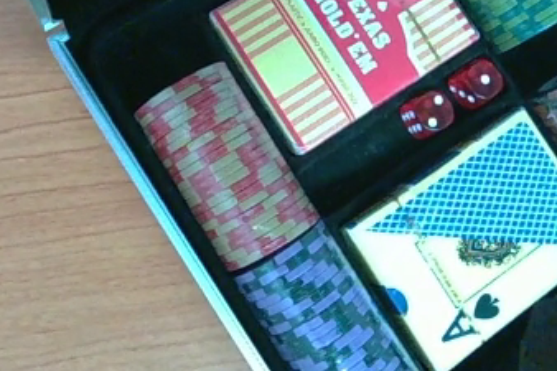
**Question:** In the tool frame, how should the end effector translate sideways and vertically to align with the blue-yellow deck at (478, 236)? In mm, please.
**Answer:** 97mm to the right and 78mm down

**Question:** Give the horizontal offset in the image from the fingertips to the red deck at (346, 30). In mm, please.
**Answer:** 47mm to the right

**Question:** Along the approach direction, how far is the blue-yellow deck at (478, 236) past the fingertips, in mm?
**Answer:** 133mm

